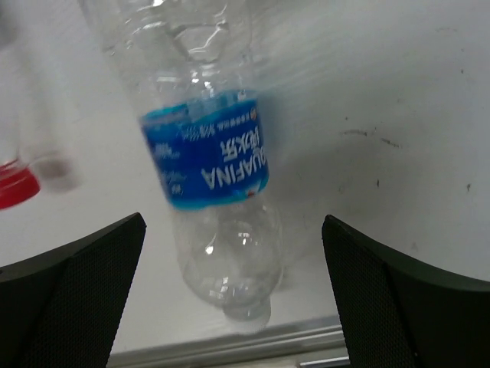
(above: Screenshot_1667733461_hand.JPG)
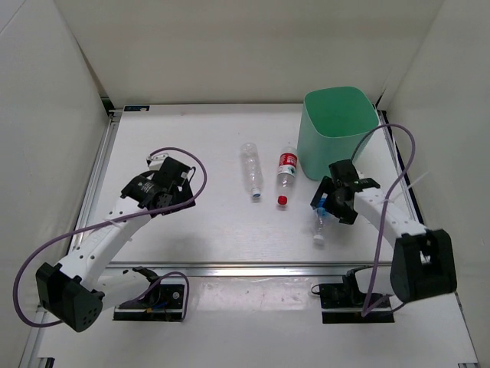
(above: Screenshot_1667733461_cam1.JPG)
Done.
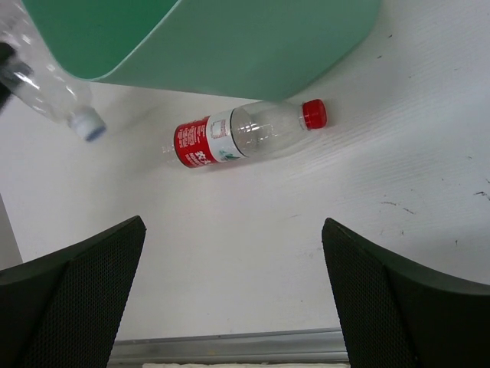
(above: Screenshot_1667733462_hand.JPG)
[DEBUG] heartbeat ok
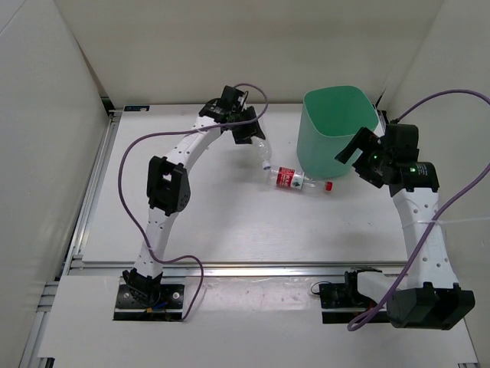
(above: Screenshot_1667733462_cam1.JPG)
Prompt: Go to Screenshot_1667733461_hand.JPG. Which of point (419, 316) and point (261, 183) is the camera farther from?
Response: point (261, 183)

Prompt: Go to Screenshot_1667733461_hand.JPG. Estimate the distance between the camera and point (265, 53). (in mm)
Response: 160 mm

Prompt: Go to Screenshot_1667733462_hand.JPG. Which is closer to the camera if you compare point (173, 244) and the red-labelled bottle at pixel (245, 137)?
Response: the red-labelled bottle at pixel (245, 137)

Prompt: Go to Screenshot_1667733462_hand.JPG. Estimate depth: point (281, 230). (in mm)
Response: 409 mm

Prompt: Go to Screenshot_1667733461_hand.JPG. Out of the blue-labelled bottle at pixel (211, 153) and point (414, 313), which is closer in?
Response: point (414, 313)

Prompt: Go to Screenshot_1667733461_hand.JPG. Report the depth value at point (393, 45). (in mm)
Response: 149 mm

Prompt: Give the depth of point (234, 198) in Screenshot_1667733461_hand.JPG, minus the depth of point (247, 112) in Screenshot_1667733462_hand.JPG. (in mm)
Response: -242 mm

